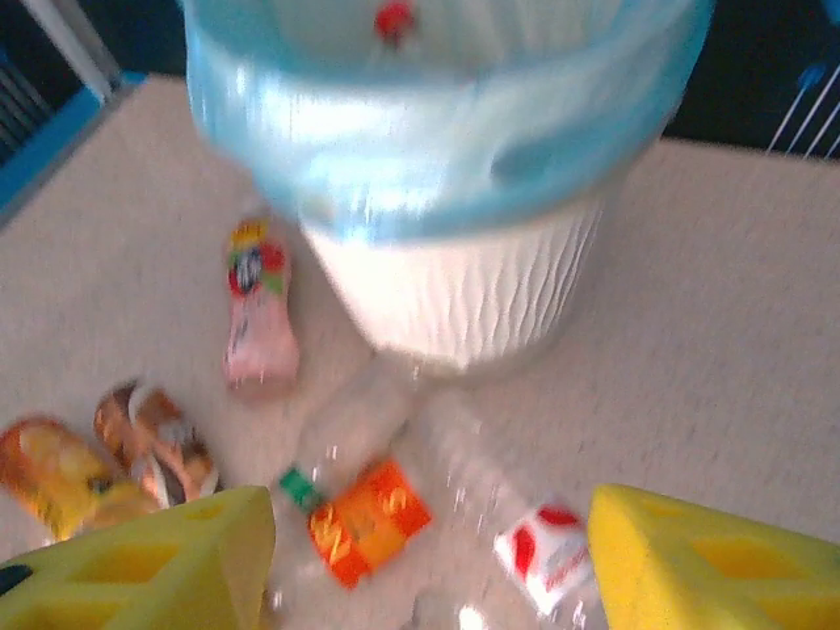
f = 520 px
Give the along-axis distance from the fingertip plane to the pink bottle at pixel (256, 309). Use cm. Use a full sentence.
In the gripper's forward direction, the gap from the tips to the pink bottle at pixel (256, 309) measures 33.7cm.
Next target the bin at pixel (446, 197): what gripper-frame move gets the fingertips there? Use cm. Use a full sentence.
In the end effector's own frame, reaching the bin takes a move of 0.9cm right, 1.9cm up and 16.3cm forward.
I need to center on the red-and-white-labelled bottle at pixel (544, 553). Shift left or right? Use a full sentence.
Horizontally, the red-and-white-labelled bottle at pixel (544, 553) is offset from the gripper to the right.
tool tip to the orange-labelled bottle at pixel (368, 519), distance please
Use cm. Use a full sentence.
Measured at the fingertips, my distance to the orange-labelled bottle at pixel (368, 519) is 27.3cm.
Distance of the red-and-white-labelled bottle at pixel (544, 553) from the lens? Use cm. Use a full sentence.
The red-and-white-labelled bottle at pixel (544, 553) has a depth from the camera of 32.0cm.
